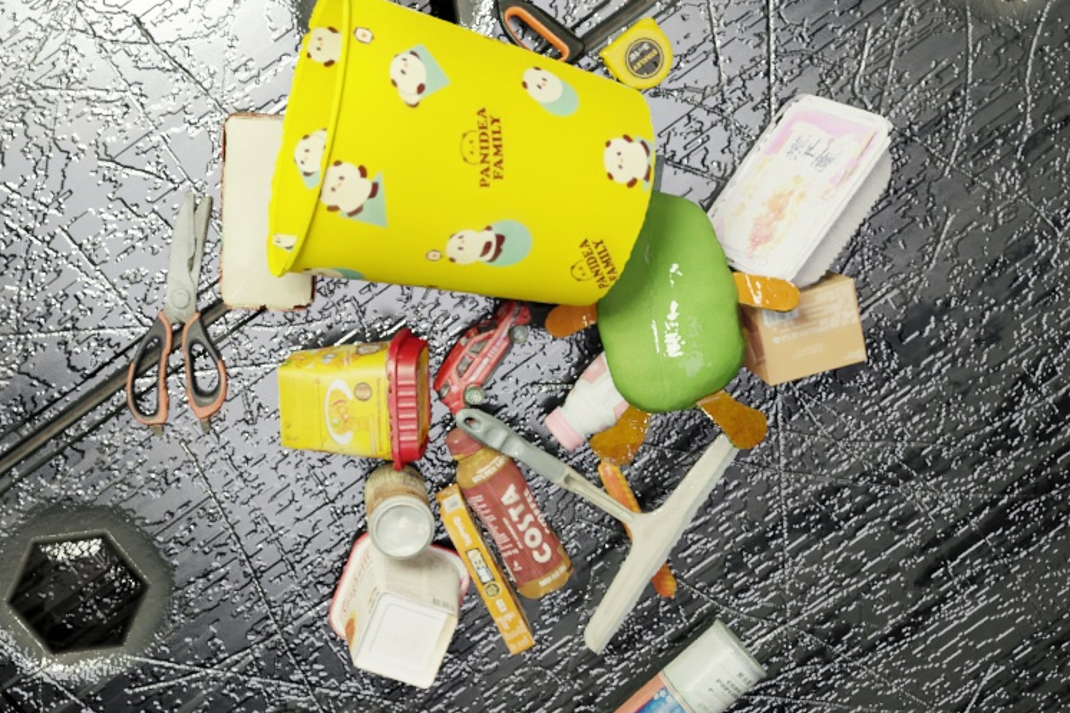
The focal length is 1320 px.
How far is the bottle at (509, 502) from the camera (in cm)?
123.2
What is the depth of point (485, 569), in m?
1.219
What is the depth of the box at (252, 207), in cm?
114.2
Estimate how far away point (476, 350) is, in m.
1.179
